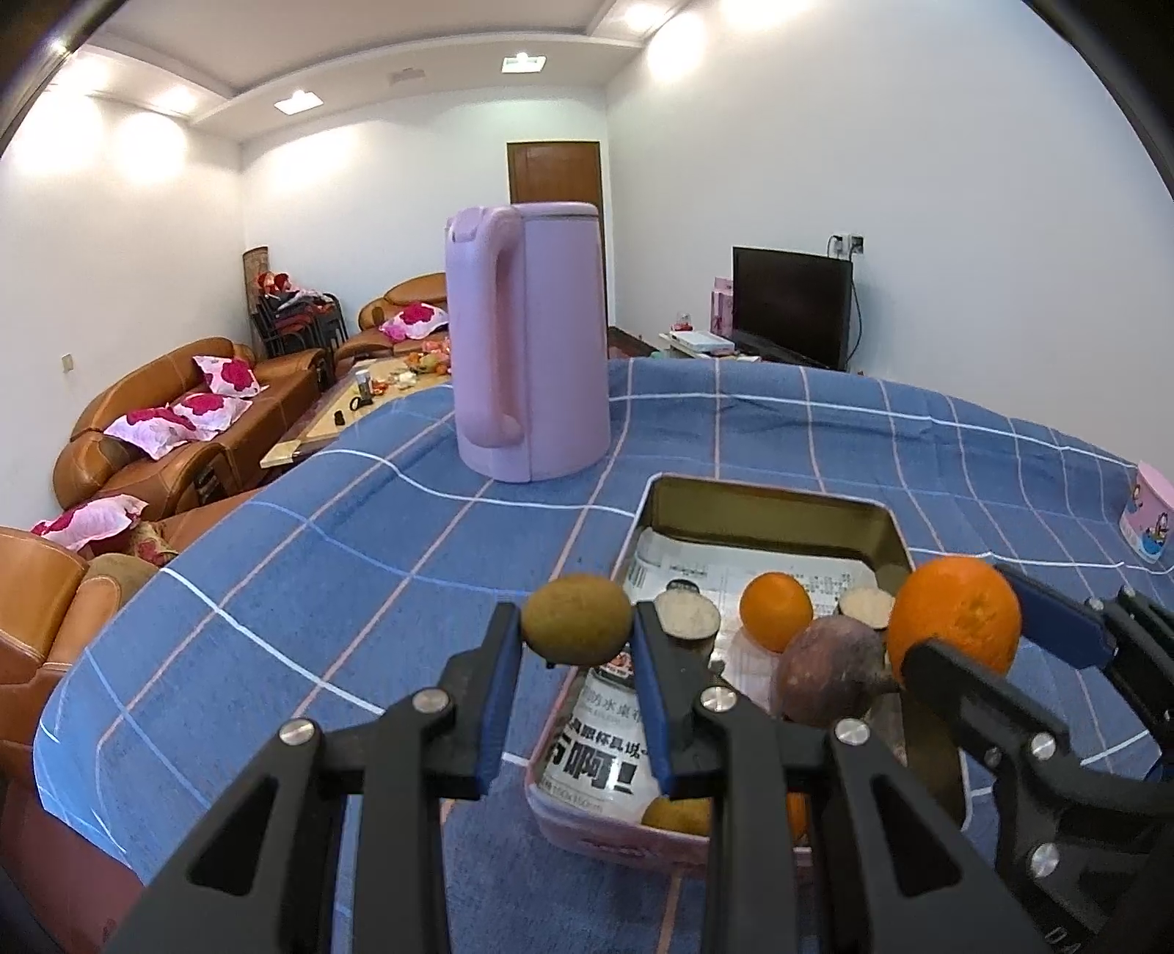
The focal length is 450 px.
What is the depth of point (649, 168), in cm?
270.0
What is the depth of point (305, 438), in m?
1.379
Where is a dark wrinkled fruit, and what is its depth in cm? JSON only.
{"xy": [833, 671], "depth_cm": 14.0}
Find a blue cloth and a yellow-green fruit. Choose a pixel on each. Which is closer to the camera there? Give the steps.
Blue cloth: pixel (332, 597), depth ≈ 23.4 cm
Yellow-green fruit: pixel (577, 621), depth ≈ 10.7 cm
Depths: 10.7 < 23.4
Closer: yellow-green fruit
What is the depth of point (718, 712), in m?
0.073
